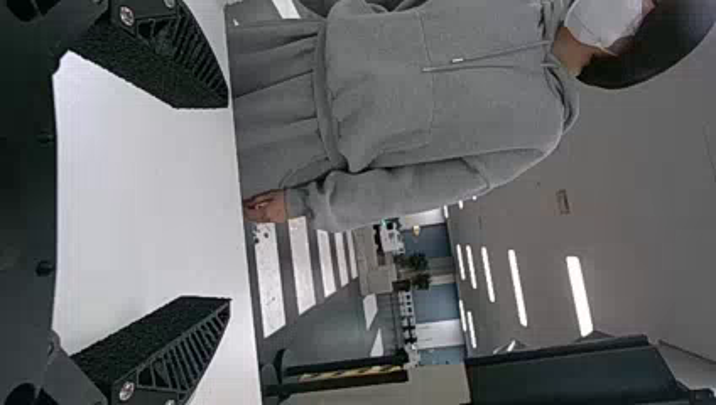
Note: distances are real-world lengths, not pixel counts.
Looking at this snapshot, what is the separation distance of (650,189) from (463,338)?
12.673m

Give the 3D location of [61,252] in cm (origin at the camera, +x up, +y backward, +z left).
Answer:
(-4.2, -29.8, 24.8)

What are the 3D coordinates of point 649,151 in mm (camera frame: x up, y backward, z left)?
(341, -2474, -1943)

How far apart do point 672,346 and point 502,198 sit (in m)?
4.008

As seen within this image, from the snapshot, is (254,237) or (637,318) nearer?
(254,237)

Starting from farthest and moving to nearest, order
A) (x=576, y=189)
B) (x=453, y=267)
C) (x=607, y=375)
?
(x=453, y=267), (x=576, y=189), (x=607, y=375)

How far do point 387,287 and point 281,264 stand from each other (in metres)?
4.130

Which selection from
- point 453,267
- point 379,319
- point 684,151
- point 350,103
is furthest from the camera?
point 453,267

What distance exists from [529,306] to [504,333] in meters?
2.215

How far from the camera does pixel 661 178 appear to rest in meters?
2.388

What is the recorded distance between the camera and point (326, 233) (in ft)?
14.923

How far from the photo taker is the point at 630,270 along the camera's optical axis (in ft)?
9.419

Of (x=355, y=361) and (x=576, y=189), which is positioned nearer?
(x=355, y=361)

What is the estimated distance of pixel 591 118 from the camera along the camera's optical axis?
3122mm

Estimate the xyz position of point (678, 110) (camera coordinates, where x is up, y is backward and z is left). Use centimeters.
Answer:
(54.1, -217.1, -187.5)

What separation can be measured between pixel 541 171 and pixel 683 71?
238.9 centimetres

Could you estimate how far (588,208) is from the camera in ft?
11.157

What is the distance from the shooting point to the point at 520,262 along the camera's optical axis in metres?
5.848

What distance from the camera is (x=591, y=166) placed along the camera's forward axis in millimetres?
3230

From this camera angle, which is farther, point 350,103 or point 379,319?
point 379,319

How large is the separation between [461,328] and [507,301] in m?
7.585

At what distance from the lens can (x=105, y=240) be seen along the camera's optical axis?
0.343 metres

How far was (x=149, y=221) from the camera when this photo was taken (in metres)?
0.405
